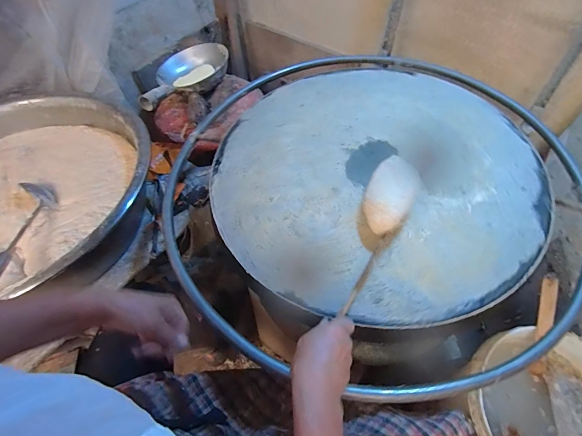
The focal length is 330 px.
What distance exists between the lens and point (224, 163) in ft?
2.244

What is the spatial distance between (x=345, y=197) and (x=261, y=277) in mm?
207

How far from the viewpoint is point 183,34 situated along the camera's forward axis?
4.115 ft

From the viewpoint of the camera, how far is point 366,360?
697mm

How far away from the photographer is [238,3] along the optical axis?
1239 mm

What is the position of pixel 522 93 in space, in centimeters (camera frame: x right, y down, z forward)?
(62.3, -33.5, 84.5)

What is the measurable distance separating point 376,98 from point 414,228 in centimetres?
35.7

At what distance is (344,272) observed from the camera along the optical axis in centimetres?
51.9

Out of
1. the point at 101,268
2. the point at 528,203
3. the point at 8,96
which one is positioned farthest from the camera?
the point at 8,96

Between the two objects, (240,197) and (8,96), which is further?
(8,96)

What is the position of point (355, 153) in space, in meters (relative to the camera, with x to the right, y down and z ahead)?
(0.131, -0.128, 0.656)

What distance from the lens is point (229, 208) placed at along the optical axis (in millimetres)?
617

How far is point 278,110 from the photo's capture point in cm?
75.8

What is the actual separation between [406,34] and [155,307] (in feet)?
3.106

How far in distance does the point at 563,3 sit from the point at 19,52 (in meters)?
1.298

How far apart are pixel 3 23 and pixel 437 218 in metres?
1.102

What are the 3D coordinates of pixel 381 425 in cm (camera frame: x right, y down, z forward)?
(14.3, 32.5, 50.9)

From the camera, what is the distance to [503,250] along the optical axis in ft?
1.703

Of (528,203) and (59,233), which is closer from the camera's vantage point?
(528,203)

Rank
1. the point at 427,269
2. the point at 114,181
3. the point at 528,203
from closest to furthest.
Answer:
the point at 427,269, the point at 528,203, the point at 114,181

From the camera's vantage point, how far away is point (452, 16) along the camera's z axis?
0.834 metres

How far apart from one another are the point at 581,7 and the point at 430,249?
0.650m
